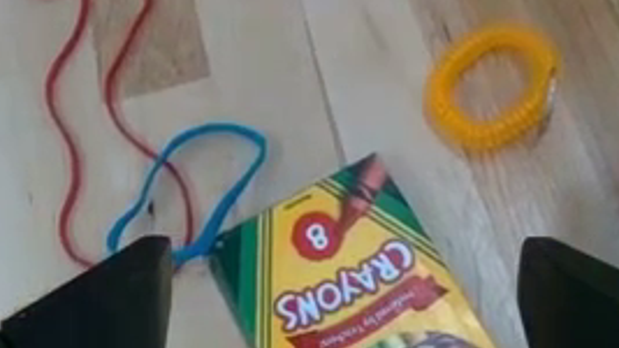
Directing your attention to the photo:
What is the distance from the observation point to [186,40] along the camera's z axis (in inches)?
12.40

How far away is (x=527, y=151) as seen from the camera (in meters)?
0.289

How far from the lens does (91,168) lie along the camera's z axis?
29.7 cm

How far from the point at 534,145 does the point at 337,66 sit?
8.3 cm

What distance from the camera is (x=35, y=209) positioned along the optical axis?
29.2cm

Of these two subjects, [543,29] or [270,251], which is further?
[543,29]

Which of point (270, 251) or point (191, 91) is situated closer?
point (270, 251)

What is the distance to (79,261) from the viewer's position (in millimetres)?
284

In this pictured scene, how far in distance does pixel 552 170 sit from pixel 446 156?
0.129 ft

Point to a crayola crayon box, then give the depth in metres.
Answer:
[379,344], 0.256 metres

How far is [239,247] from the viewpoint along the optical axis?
272 millimetres

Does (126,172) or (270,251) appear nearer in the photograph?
(270,251)

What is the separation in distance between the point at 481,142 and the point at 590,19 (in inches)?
2.91

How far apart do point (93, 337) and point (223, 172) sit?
0.220 m

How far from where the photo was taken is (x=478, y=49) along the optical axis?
0.986ft

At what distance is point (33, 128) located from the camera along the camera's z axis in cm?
30.4

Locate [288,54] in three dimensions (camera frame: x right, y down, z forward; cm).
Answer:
(-0.9, -5.0, 31.0)

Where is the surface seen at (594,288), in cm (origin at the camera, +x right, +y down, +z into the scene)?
(3.2, 1.3, 8.8)
